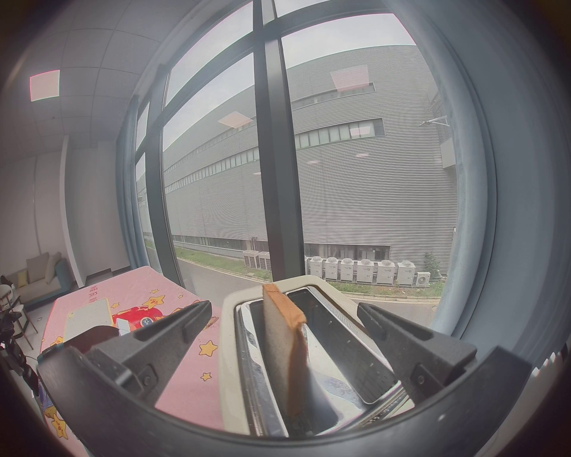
<question>Camera-to-spot at <415, 276> range? No need to be exact.</question>
<answer>0.43 m</answer>
<question>Check whether the distance from the camera to the spot at <345, 317> is below 0.2 m. Answer yes or no.</question>
<answer>Yes</answer>
<question>I'd like to know the distance between the spot at <345, 317> and the spot at <313, 258>. No need to be exact.</question>
<answer>0.48 m</answer>
<question>How much distance separates the camera from the spot at <184, 149>? No need to be exact.</question>
<answer>0.99 m</answer>
